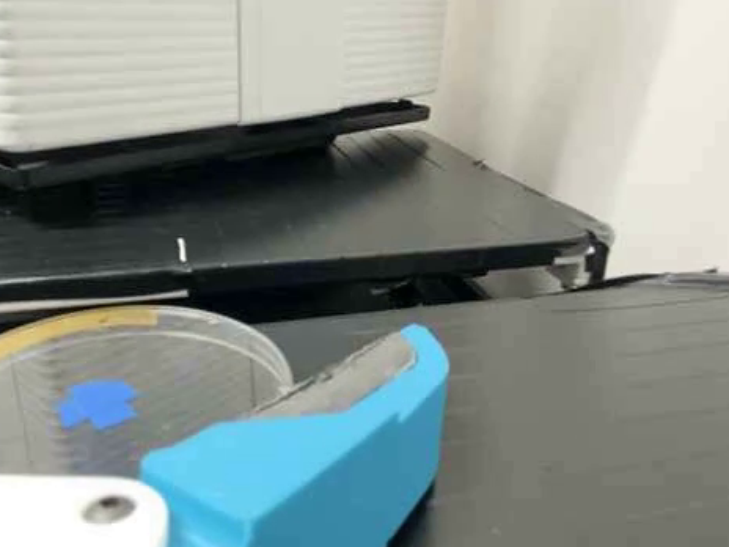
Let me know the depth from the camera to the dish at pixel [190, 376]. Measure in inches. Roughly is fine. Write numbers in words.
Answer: Six inches
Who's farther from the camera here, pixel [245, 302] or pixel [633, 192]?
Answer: Pixel [633, 192]
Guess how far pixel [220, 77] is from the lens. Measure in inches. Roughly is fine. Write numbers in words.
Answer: Fourteen inches
